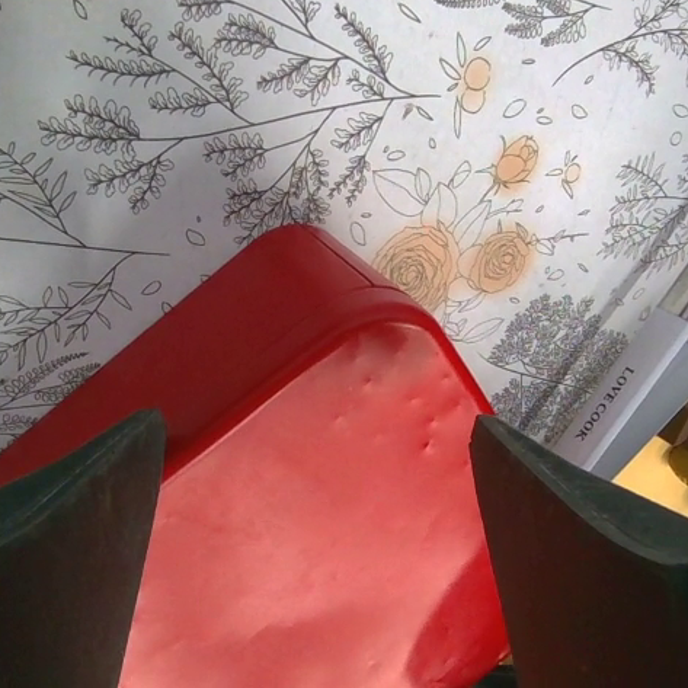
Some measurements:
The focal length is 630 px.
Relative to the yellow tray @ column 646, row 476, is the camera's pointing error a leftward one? yes
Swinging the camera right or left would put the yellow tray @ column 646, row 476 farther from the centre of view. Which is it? left
